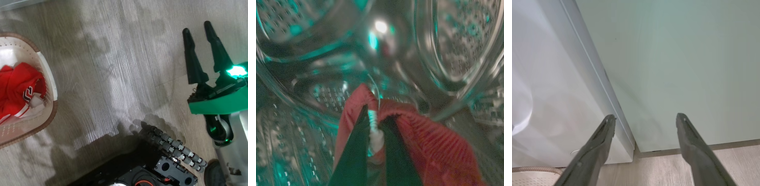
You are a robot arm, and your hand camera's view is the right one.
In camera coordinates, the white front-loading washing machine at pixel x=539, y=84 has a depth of 246 mm.
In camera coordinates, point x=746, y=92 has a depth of 259 mm.
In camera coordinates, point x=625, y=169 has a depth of 485 mm.
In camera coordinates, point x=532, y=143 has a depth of 383 mm.
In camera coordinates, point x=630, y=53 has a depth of 211 mm.
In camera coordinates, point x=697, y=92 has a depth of 261 mm.
